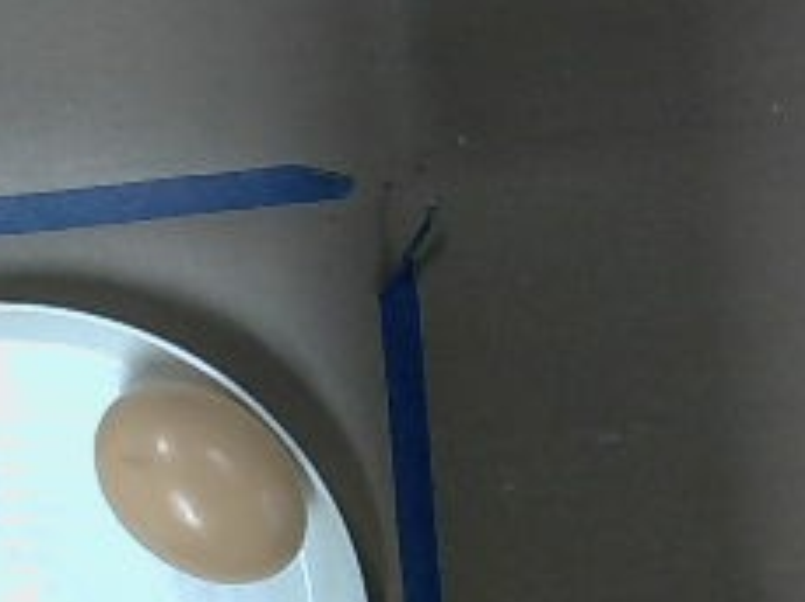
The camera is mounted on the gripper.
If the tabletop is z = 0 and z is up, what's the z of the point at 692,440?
about 0.0 centimetres
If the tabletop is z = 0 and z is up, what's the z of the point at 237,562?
about 3.2 centimetres
